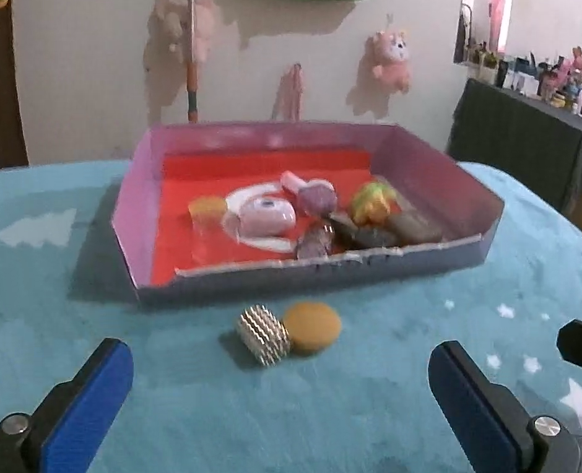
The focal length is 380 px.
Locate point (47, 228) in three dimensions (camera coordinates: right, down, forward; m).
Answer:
(-0.247, -0.009, 0.332)

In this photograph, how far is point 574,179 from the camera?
3.208ft

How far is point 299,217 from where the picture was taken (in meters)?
0.38

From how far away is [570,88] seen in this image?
4.449ft

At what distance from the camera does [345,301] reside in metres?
0.28

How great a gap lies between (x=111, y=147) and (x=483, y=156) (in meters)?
1.48

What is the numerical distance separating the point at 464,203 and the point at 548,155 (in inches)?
40.15

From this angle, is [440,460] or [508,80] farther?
[508,80]

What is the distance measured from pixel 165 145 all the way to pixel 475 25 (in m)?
1.55

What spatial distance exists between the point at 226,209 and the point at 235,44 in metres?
1.09

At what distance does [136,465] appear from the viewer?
6.29 inches

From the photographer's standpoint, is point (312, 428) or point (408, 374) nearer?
point (312, 428)

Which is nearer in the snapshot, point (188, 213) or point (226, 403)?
point (226, 403)

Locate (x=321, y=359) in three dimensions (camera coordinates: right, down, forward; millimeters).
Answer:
(20, 79, 236)

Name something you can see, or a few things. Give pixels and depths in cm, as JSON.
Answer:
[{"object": "cluttered dark side table", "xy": [560, 138], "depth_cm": 100.1}, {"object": "white round case", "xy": [266, 217], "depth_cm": 33.6}, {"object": "purple nail polish bottle", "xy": [312, 197], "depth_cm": 38.5}, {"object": "broom handle", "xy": [192, 41], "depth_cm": 107.2}, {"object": "pink plush", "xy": [389, 59], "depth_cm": 127.0}, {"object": "yellow-green figurine", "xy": [371, 203], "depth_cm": 35.6}]

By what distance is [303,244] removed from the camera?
0.29 metres

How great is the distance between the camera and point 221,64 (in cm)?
124.8

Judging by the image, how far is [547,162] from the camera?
1.07 m
